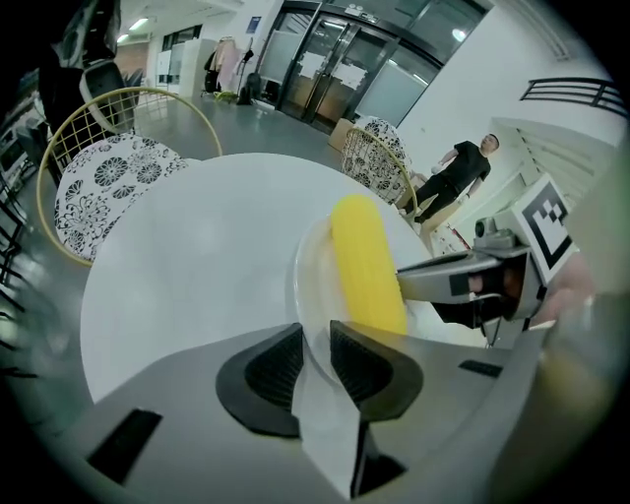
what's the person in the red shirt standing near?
the shirt is actually black; they're near a patterned chair
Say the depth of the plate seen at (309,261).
14.5 centimeters
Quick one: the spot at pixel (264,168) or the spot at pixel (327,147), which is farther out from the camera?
the spot at pixel (327,147)
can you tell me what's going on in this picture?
a gripper is reaching over a round table toward a long yellow object on a plate, with patterned chairs, a standing person and glass doors in the background.
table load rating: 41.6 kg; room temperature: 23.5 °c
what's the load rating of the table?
41.6 kg
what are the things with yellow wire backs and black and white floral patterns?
chairs
